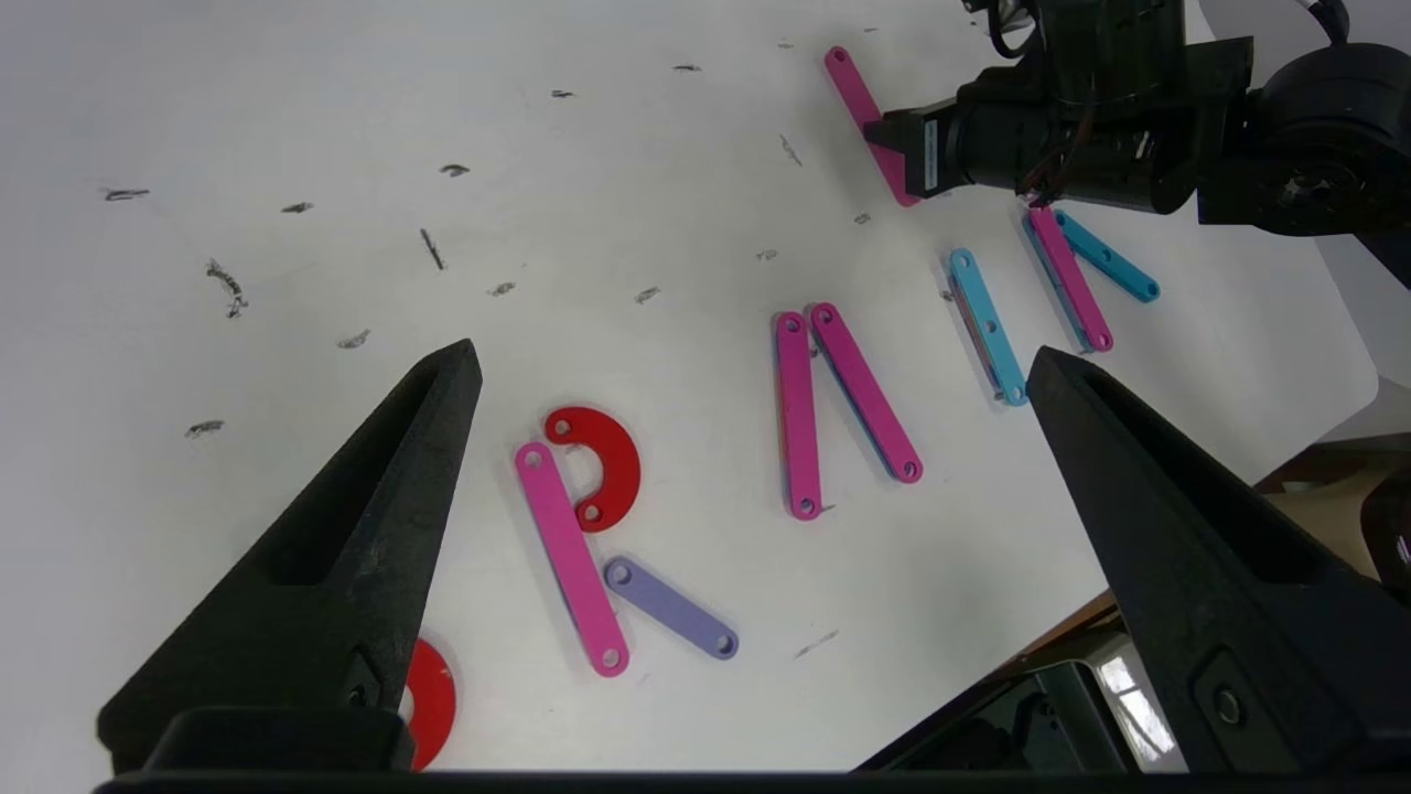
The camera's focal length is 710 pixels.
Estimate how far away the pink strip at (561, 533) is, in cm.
37.8
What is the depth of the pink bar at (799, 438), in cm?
44.4
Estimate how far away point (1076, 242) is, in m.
0.557
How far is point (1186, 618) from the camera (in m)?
0.083
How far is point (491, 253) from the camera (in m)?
0.408
